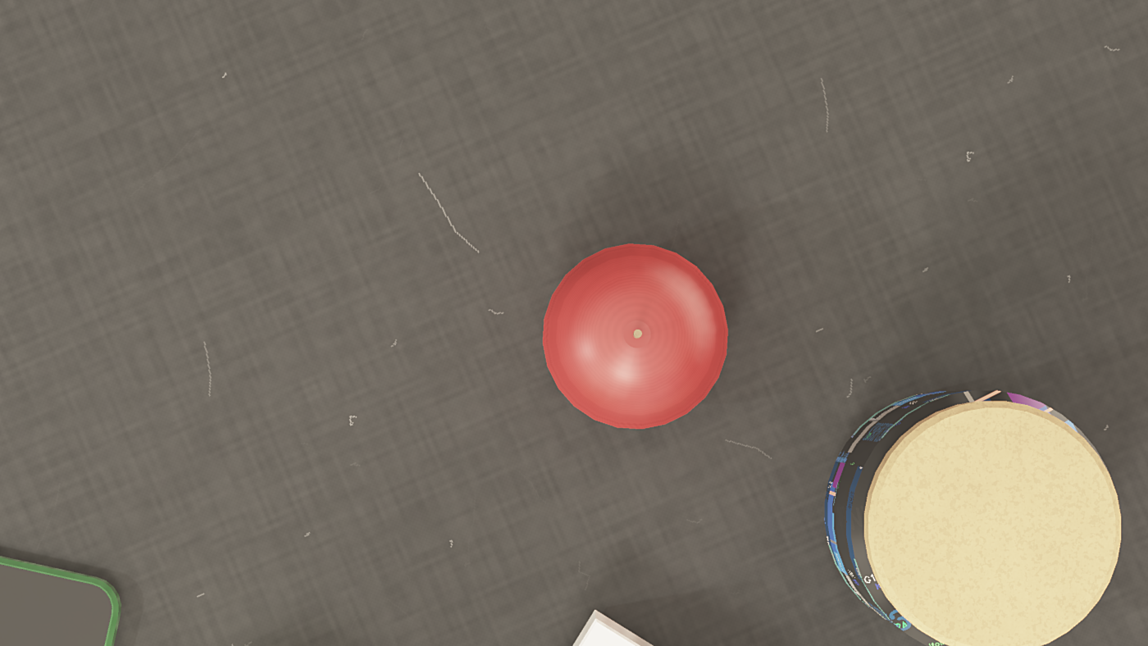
How much distance separates the camera from the jar seen at [973, 519]?
1. 4.9 inches
2. 9.0 inches
3. 30.4 inches
4. 16.5 inches
3. 30.4 inches
What's the depth to the spot at [1004, 446]?
1. 30.4 inches
2. 15.6 inches
1. 30.4 inches
In this photo, does the spot at [504, 402] lie less than 80 inches from the point the shot was taken from?
1. Yes
2. No
1. Yes
The spot at [188, 333] and the jar seen at [973, 519]: distance?
1. 5.8 inches
2. 20.3 inches
3. 37.8 inches
4. 10.9 inches
4. 10.9 inches
Please report the distance between the lens and the spot at [125, 425].
1. 17.0 inches
2. 34.7 inches
2. 34.7 inches
